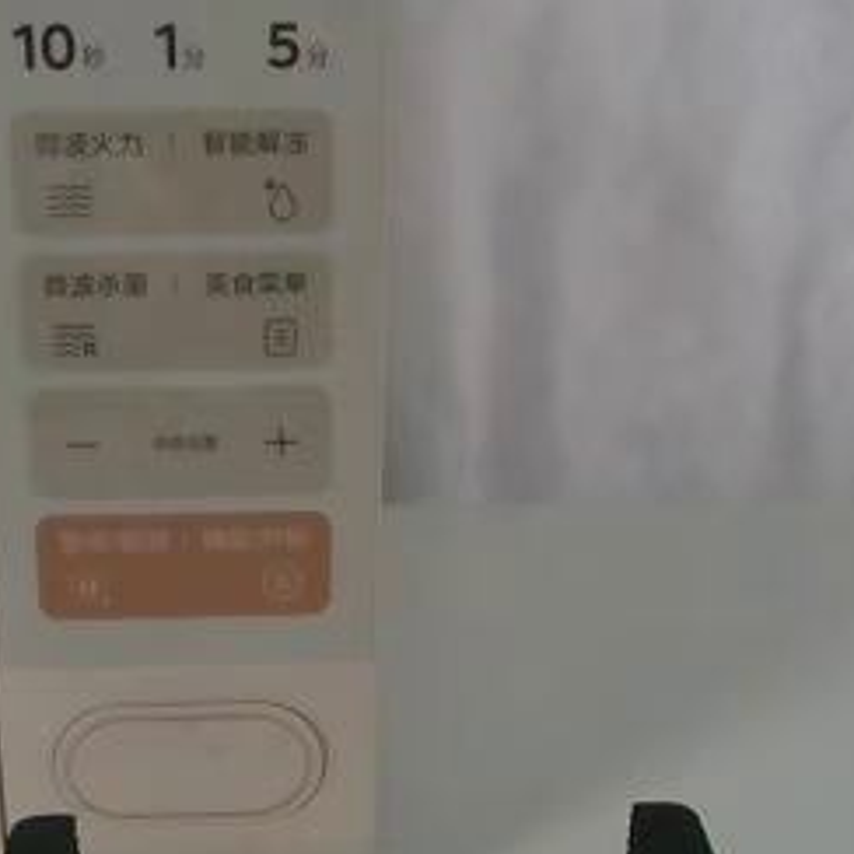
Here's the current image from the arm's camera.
the button near (187, 761) longest visible dimension:
57 mm.
the orange key near (187, 568) distance to camera:
278 mm.
d(the orange key near (187, 568), the button near (187, 761)):
45 mm.
